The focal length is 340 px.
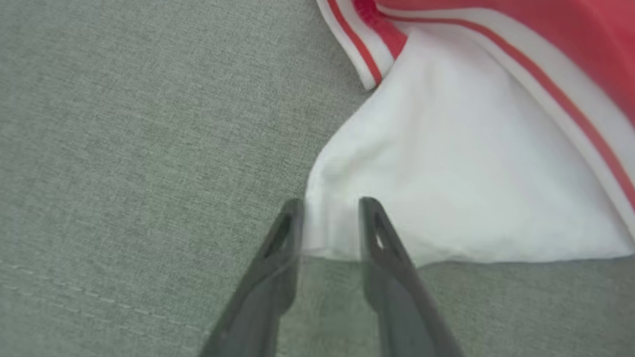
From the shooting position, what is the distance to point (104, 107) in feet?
0.467

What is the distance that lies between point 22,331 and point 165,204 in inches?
2.53

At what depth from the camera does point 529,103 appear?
13.0 centimetres

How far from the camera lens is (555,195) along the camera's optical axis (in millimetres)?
126

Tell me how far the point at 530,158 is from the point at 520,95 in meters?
0.025

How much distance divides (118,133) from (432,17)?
0.434 ft

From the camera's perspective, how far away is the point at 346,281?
124 mm

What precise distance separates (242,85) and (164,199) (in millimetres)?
60

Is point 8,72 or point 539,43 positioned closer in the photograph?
point 539,43

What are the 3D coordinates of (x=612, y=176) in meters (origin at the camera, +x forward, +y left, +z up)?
(0.117, -0.106, 0.001)

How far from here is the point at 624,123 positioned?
0.114 m

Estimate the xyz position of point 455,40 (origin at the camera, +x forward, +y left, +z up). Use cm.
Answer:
(13.6, -5.4, 5.5)

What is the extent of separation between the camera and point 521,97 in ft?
0.429

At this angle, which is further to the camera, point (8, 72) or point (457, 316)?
point (8, 72)

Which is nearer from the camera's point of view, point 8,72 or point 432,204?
point 432,204

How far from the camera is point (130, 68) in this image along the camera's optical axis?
152mm

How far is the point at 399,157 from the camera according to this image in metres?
0.125

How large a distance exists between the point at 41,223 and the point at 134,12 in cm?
10.7

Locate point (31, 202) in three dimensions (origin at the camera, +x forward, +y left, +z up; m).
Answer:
(0.125, 0.106, -0.009)

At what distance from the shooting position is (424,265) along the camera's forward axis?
123 millimetres

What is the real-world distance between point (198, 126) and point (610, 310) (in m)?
0.180
